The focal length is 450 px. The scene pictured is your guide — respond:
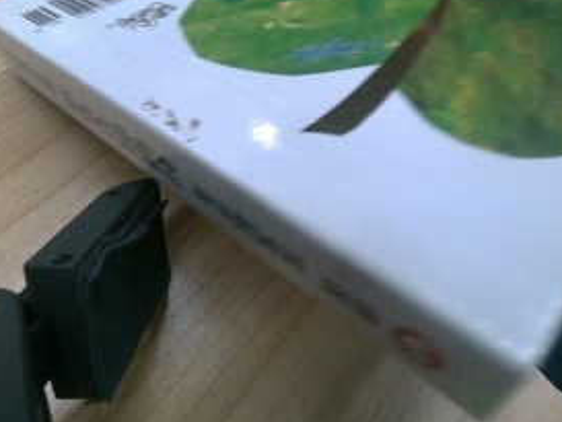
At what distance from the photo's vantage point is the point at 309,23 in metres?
0.09

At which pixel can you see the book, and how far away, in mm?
[373, 124], 72 mm

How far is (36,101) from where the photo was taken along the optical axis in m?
0.12

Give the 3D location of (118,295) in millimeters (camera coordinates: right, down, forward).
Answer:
(-27, 14, 74)

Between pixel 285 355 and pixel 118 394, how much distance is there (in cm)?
3.6

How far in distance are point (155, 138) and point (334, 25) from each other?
0.04 m

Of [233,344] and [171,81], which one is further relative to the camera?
[233,344]

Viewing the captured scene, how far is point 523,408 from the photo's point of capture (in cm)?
10.6

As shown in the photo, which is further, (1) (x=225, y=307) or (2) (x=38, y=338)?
(1) (x=225, y=307)

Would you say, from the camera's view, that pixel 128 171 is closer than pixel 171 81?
No

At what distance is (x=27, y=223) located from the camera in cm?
10.3

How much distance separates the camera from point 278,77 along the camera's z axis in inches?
3.14

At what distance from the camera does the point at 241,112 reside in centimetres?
7.4

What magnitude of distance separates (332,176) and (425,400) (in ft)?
0.22

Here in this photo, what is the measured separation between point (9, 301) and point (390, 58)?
7.4 cm

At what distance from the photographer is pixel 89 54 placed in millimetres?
84

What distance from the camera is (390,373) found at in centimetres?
10.4

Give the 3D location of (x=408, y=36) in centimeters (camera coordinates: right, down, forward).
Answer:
(2.5, -3.4, 8.6)
